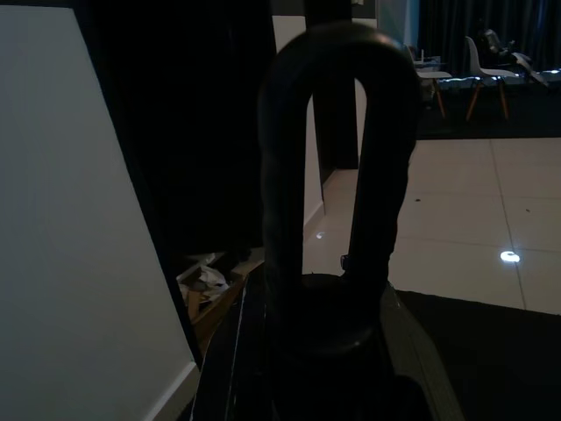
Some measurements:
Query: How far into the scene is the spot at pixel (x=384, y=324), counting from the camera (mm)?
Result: 71
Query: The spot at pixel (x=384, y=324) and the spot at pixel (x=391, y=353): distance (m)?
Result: 0.006
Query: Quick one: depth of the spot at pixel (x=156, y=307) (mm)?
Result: 885
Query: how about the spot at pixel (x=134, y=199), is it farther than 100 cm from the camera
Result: Nope
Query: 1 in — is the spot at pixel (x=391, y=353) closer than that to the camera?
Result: Nope
